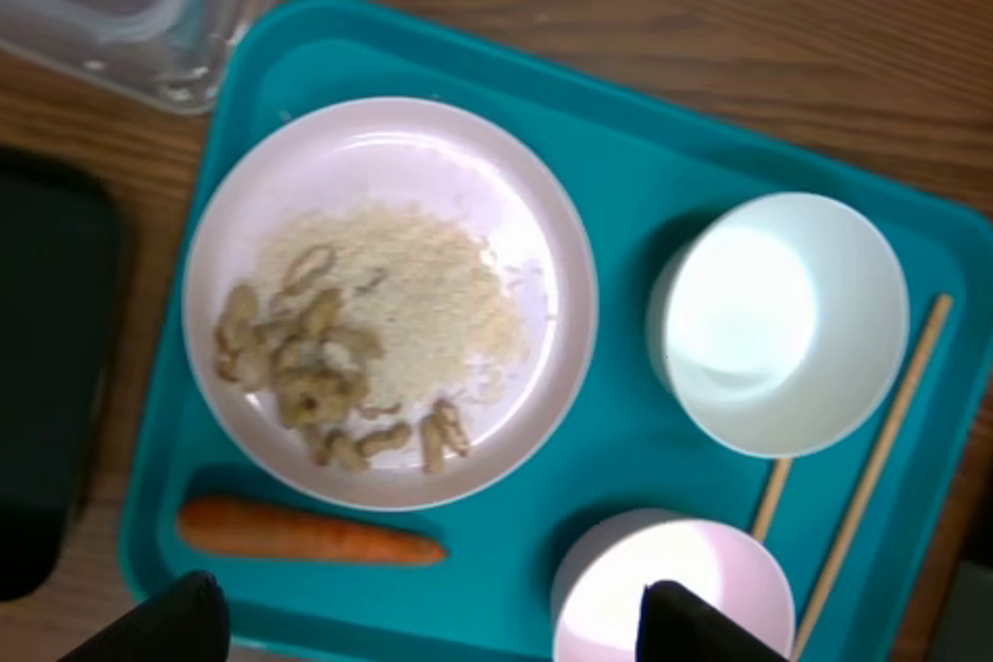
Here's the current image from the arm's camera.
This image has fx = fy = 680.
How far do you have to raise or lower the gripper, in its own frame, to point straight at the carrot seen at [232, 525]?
Down by 13 centimetres.
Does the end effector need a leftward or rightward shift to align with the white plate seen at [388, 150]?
Left.
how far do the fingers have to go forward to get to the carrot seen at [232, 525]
17 centimetres.
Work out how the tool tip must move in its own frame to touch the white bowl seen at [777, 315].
Right by 18 centimetres, down by 6 centimetres, forward by 25 centimetres.
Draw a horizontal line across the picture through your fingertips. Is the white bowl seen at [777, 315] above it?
Yes.
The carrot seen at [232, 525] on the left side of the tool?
Yes.
